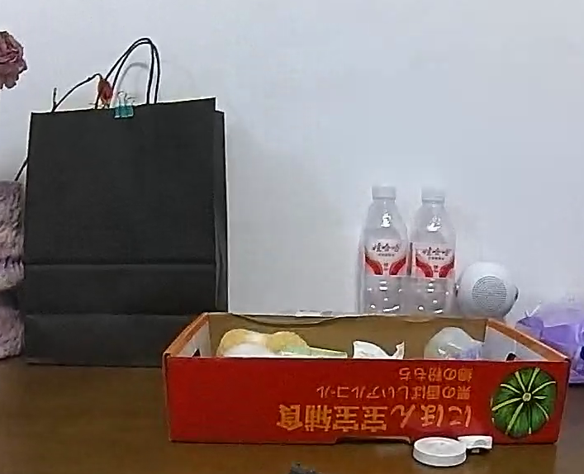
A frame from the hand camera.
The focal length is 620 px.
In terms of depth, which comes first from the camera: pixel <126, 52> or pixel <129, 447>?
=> pixel <129, 447>
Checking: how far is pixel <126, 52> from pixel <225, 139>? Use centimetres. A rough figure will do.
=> about 20 cm
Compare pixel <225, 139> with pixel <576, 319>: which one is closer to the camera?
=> pixel <576, 319>
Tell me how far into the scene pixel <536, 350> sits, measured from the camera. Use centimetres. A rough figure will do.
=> about 53 cm
